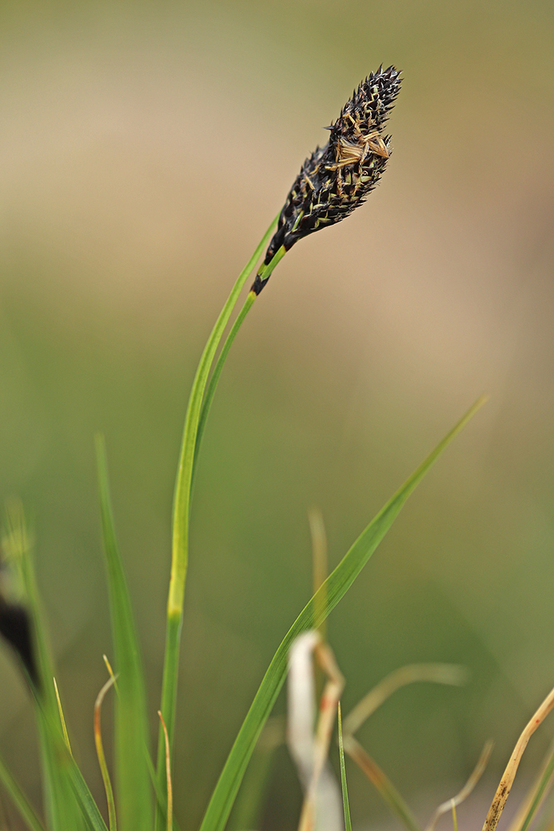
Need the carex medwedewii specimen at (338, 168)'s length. About 2.2 cm.
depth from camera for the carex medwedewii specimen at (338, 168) About 6.0 cm.
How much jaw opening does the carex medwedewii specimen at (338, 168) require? About 0.6 cm.
